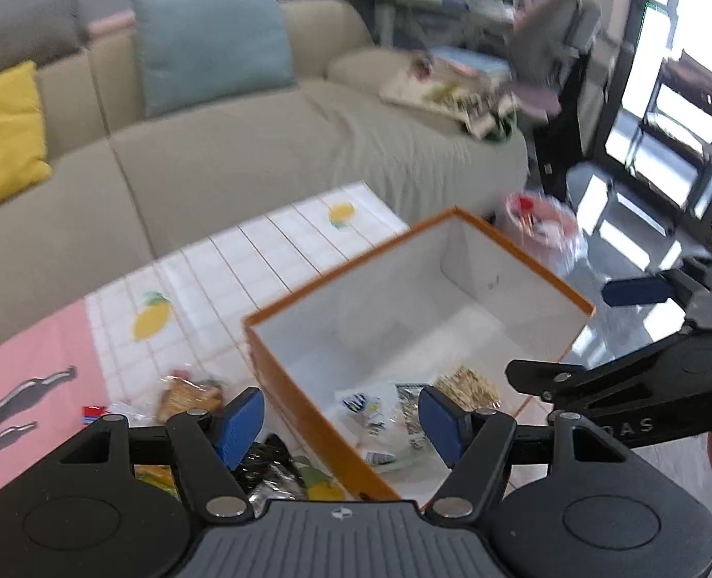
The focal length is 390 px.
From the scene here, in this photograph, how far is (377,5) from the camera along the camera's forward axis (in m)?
1.213

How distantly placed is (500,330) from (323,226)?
303 mm

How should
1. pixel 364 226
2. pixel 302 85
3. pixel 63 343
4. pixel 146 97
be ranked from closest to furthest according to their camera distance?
pixel 63 343
pixel 364 226
pixel 146 97
pixel 302 85

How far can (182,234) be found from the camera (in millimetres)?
574

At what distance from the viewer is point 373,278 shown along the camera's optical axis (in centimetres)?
42.2

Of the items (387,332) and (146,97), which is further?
(146,97)

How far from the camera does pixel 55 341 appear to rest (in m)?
0.405

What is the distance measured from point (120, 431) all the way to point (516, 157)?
111.9cm

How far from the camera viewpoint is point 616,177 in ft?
5.491

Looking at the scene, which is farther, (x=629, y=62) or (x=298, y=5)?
(x=629, y=62)

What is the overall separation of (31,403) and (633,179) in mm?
2336

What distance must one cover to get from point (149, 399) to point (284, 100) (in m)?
0.822

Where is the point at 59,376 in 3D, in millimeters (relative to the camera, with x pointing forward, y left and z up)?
(369, 373, -107)

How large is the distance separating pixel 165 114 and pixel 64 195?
38.7 centimetres

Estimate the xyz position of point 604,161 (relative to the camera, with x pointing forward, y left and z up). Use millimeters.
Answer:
(1725, -1379, 716)

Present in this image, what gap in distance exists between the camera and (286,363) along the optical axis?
1.341 feet

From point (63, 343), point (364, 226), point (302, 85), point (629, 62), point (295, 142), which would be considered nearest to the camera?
point (63, 343)

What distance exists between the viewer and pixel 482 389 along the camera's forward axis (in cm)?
38.5

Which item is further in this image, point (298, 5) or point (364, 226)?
point (298, 5)

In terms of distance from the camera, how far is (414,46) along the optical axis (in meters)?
1.321

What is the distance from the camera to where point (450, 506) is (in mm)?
59

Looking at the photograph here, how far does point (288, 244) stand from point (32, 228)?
0.528 metres

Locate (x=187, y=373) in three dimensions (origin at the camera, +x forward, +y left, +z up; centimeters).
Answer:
(33.9, 16.2, -8.1)
